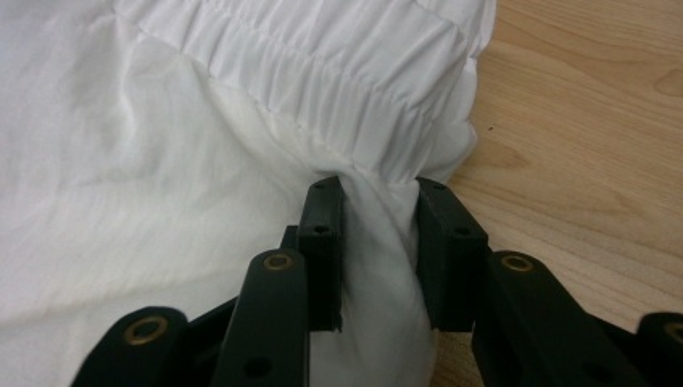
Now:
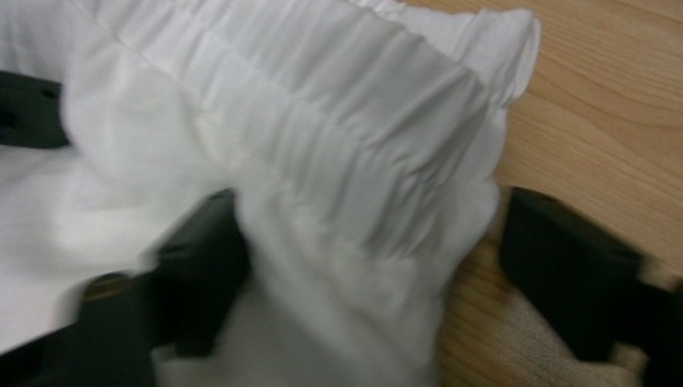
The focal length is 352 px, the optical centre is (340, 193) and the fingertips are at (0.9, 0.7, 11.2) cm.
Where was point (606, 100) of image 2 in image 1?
[579, 45]
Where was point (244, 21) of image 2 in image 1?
out of view
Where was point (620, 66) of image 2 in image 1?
[589, 17]
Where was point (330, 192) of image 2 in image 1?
[348, 131]
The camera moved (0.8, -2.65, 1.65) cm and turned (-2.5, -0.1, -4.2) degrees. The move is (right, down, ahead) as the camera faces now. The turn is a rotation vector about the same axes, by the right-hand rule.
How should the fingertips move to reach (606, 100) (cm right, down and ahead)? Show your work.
Same point in image 1: (579, 45)
Lens distortion: small
With the camera's turn undone = (579, 45) rotated by (2.5, 0.1, 4.2) degrees = (595, 45)
Disparity in y = 45 − 100 = -55 px
Pixels from centre = 45 − 193 = -148 px
Depth = (focal length × move down − pixels from centre × move ahead) / disparity = (352 × (-2.65) − (-148) × 1.65) / (-55) = (-932.8 − (-244.2)) / (-55) = -688.6 / (-55) = 12.5 cm
Right of the camera ≈ 9.6 cm
Down from the camera ≈ -3.3 cm
Offset = (right, down, depth) − fingertips = (9.6, -3.3, 12.5) − (0.9, 0.7, 11.2) = (8.7, -4.0, 1.3) cm
Between the fingers? no
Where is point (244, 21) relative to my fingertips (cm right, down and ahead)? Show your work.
Same point in image 1: out of view, so can't triangulate
Depth by eye ≈ 11.0 cm
Right of the camera = (x − centre x) × depth / focal length = (244 − 340) × 11.0 / 352 = -3.0 cm
Down from the camera = (y − centre y) × depth / focal length = (21 − 193) × 11.0 / 352 = -5.4 cm
Offset = (right, down, depth) − fingertips = (-3.0, -5.4, 11.0) − (0.9, 0.7, 11.2) = (-3.9, -6.1, -0.2) cm
Between the fingers? no
